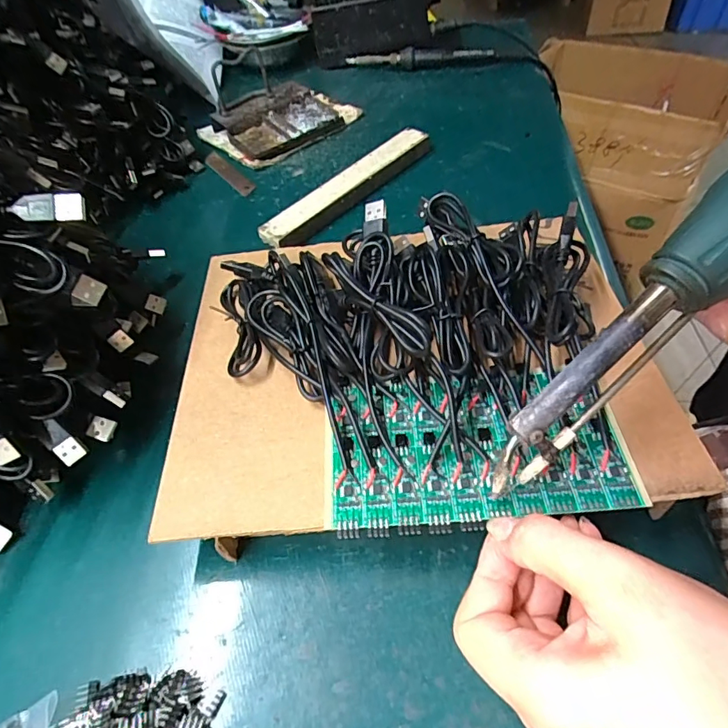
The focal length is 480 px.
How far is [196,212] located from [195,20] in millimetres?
367

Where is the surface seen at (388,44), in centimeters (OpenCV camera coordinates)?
(3.1, -40.3, 60.7)

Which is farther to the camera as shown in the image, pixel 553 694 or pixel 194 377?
pixel 194 377

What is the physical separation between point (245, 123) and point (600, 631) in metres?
0.544

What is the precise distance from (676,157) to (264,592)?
1194 mm

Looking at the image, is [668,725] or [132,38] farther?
[132,38]

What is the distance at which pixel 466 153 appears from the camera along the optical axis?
0.483 metres

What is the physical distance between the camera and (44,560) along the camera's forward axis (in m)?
0.255

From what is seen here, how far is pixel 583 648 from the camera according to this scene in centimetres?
15.5

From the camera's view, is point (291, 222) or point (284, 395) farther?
point (291, 222)

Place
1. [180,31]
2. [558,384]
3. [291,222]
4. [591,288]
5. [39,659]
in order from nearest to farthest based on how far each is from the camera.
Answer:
[558,384]
[39,659]
[591,288]
[291,222]
[180,31]

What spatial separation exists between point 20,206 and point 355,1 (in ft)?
1.717

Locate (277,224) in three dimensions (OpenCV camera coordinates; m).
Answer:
(-0.071, -0.116, 0.400)

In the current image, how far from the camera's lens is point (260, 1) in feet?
2.179

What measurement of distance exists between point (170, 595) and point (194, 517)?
4.7cm

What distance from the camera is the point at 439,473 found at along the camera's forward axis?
22.6 cm

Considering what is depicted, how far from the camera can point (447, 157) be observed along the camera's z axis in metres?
0.480

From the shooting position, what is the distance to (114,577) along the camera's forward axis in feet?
0.812

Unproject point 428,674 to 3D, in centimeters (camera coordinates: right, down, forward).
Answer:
(2.7, 13.3, 20.7)

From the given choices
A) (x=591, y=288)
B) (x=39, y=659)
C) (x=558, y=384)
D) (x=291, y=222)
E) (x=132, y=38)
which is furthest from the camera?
(x=132, y=38)

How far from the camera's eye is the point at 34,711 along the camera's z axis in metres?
0.206

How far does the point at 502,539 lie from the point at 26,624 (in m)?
0.230

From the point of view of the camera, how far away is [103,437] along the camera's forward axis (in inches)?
10.66
